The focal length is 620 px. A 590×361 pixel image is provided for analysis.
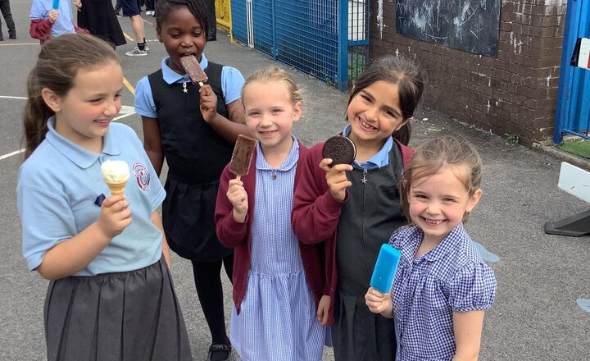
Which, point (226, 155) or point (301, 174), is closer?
point (301, 174)

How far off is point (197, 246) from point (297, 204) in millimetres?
890

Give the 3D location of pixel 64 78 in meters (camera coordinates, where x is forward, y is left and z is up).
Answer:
(2.05, 0.76, 0.34)

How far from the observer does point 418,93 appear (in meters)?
2.34

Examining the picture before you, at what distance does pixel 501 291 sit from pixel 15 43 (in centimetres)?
1303

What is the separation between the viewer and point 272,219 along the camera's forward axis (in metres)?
2.46

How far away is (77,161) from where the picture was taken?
2094 mm

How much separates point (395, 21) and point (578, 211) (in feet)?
13.8

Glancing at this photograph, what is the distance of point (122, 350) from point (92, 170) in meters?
0.69

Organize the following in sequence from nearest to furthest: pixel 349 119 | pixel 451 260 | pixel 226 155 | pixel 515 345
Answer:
pixel 451 260 → pixel 349 119 → pixel 226 155 → pixel 515 345

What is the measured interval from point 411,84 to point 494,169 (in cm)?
410

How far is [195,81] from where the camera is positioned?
275 cm

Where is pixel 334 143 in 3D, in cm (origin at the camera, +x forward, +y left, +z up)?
(211, -13, 13)

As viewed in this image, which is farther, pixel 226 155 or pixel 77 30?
pixel 77 30

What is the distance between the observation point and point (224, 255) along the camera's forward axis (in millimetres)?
3131

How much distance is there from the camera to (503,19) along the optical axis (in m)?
6.57

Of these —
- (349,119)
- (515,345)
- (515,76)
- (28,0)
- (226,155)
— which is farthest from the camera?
(28,0)

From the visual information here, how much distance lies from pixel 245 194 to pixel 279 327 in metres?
0.63

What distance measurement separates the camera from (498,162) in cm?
628

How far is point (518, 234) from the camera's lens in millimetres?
4809

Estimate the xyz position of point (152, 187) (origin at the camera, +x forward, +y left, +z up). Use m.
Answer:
(2.45, 0.56, -0.03)

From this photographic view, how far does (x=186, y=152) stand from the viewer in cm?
292

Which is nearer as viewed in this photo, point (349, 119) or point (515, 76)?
point (349, 119)
